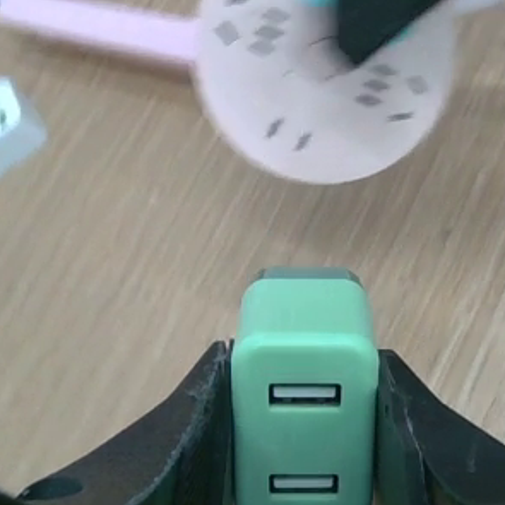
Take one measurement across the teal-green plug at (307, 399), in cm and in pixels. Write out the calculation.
Real span ≈ 2.5 cm
Endpoints: (233, 399), (375, 399)
Span in the image = 375 − 233 = 142 px
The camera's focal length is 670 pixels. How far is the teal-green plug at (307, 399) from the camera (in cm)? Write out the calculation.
Distance from the camera = focal length × real span / span in the image = 670 × 2.5 / 142 = 11.8 cm
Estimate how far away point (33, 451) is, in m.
0.405
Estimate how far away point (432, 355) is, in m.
0.356
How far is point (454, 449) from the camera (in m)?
0.090
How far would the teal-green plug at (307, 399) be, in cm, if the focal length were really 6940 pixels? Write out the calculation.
Distance from the camera = focal length × real span / span in the image = 6940 × 2.5 / 142 = 122.2 cm
